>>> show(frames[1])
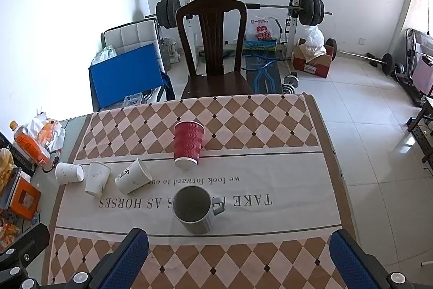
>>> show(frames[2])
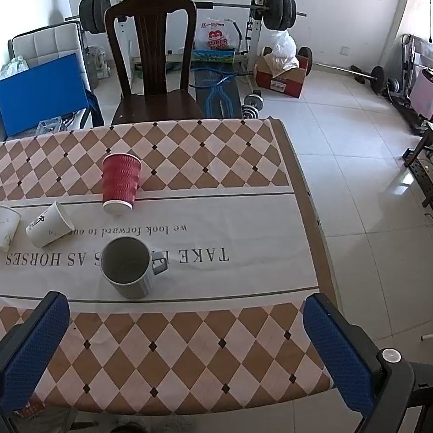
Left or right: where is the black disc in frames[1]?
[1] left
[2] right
2
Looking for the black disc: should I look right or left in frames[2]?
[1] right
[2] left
1
